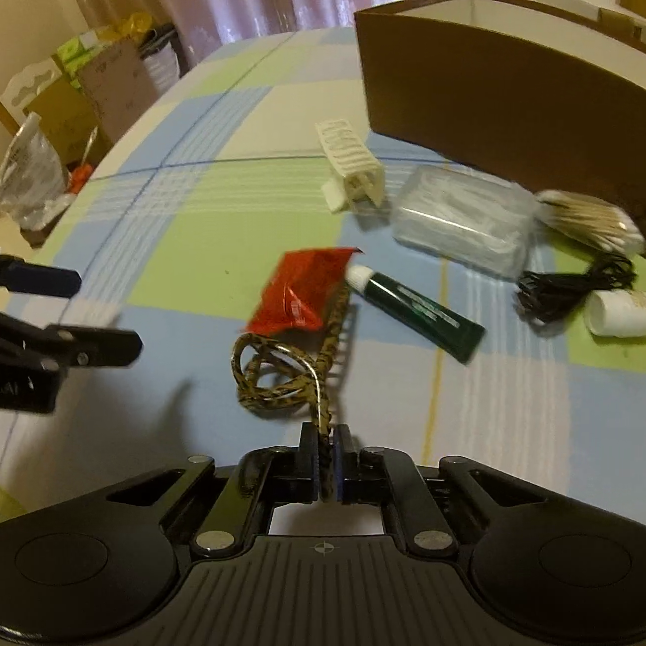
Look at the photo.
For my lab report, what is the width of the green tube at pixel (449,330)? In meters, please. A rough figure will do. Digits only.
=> 0.02
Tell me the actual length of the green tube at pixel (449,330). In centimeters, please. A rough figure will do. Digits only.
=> 8
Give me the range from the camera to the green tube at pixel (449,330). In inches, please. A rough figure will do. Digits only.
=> 7
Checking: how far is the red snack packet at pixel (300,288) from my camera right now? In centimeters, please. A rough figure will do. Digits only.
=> 20
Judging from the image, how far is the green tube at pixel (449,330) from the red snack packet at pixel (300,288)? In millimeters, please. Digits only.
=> 82
